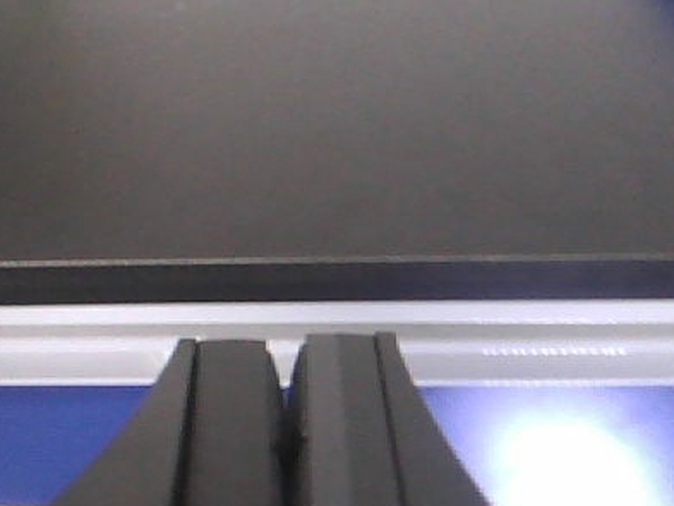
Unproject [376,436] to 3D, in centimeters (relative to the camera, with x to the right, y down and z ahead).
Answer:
(0.4, 2.0, 9.6)

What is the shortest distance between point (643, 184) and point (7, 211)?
270mm

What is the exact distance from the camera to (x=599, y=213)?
0.357 metres

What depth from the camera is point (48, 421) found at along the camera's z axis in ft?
1.246

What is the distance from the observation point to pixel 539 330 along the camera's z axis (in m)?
0.362

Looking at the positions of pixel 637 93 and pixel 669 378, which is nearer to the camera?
pixel 669 378

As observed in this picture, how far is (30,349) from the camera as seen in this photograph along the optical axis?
1.149 feet

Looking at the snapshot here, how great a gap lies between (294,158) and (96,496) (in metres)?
0.304

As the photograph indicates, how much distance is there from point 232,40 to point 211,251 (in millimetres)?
188

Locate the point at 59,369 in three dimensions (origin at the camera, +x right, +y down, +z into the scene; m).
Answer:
(-0.114, 0.048, 0.347)

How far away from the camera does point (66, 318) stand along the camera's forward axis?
0.352 m

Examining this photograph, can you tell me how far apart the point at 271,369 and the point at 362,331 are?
0.247 m

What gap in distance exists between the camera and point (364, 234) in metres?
0.341

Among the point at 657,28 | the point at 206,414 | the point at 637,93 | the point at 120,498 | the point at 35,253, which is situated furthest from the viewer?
the point at 657,28

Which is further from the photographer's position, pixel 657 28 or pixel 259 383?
pixel 657 28

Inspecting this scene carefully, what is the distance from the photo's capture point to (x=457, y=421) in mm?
357

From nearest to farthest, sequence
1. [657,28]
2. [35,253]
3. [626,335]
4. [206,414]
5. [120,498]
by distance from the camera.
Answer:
[120,498], [206,414], [35,253], [626,335], [657,28]

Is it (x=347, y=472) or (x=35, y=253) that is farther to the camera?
(x=35, y=253)

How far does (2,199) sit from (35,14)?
19.6 centimetres

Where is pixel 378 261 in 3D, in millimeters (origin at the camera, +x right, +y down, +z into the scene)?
(16, 3, 338)

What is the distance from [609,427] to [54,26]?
0.368m

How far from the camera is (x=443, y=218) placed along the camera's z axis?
349 mm

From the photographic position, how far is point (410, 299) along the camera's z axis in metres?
0.351
